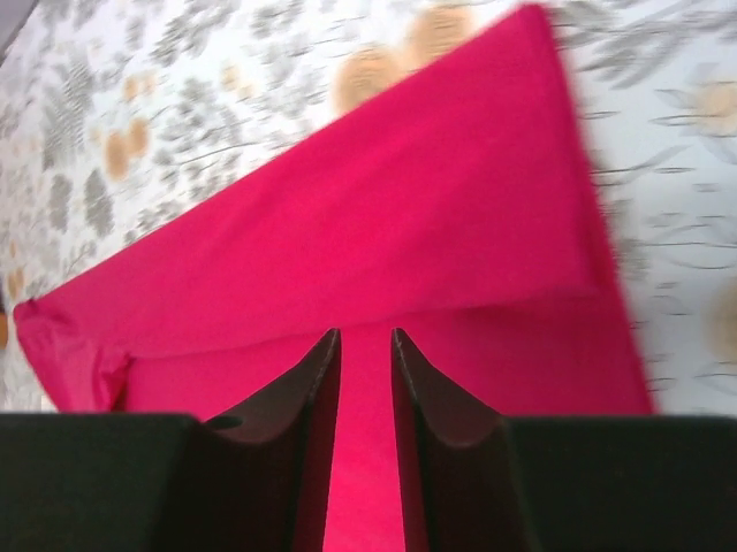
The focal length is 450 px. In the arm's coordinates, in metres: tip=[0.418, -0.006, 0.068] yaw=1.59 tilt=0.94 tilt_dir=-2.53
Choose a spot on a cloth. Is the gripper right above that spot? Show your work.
Cloth: pixel (387, 223)
Where the gripper would land: (448, 310)
Gap right in the picture ≈ -0.032 m
Gap up in the picture ≈ 0.037 m
Picture right, in the arm's axes = (cos(yaw), sin(yaw)) = (cos(1.59), sin(1.59)) = (-0.019, 1.000)
Picture up, in the arm's axes = (-sin(yaw), cos(yaw)) = (-1.000, -0.019)
Move = gap right × picture right + gap up × picture up = -0.032 × (-0.019, 1.000) + 0.037 × (-1.000, -0.019) = (-0.036, -0.033) m
Goal = tip + move = (0.418, -0.006) + (-0.036, -0.033) = (0.382, -0.039) m
Distance to move = √((-0.036)² + (-0.033)²) = 0.049 m
Lined up (within 0.02 m)? 0.049 ≥ 0.02, so no
